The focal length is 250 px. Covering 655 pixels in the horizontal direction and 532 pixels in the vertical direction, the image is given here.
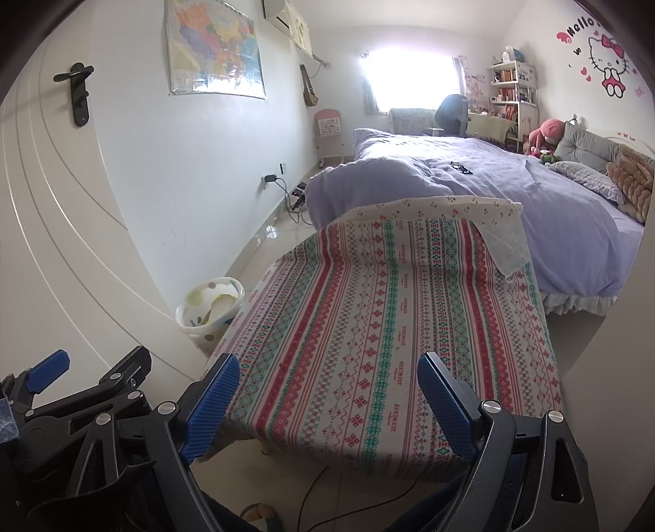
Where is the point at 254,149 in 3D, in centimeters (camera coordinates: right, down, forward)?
(-45.6, -84.0, 133.9)

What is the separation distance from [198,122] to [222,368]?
3.708ft

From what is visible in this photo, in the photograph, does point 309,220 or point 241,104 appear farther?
point 309,220

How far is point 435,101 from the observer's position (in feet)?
7.86

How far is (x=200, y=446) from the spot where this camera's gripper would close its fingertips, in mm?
79

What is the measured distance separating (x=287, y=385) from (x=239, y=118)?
4.562 feet

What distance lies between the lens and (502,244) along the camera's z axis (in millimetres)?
428

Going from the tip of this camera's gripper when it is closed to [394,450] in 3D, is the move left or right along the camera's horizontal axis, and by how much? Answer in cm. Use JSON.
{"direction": "right", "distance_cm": 7.8}

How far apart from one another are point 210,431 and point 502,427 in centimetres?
10.7

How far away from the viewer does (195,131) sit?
79.7cm

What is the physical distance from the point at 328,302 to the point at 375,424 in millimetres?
251

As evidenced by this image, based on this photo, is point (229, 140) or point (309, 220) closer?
point (229, 140)

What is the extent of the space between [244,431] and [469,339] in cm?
38.0

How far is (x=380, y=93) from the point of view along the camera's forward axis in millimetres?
2477

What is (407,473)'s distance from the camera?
263mm

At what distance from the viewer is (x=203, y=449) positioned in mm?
71

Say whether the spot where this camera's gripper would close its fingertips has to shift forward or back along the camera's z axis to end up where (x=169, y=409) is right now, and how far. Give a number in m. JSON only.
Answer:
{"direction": "back", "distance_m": 0.059}

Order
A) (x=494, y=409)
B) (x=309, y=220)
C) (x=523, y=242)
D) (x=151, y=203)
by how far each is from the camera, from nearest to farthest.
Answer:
1. (x=494, y=409)
2. (x=523, y=242)
3. (x=151, y=203)
4. (x=309, y=220)

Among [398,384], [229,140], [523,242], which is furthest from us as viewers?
[229,140]

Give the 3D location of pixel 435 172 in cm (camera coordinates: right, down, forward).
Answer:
(30.4, -32.3, 62.0)

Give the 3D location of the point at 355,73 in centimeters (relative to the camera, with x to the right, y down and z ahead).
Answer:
(33.2, -268.8, 233.5)

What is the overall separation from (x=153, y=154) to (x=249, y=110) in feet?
2.88

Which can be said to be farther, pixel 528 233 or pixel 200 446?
pixel 528 233

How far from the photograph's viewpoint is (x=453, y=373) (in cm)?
32.2

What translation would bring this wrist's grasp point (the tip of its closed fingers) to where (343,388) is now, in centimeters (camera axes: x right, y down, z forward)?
(1.9, 10.8, 20.7)

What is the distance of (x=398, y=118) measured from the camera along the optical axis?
7.485 ft

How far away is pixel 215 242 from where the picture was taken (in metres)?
1.03
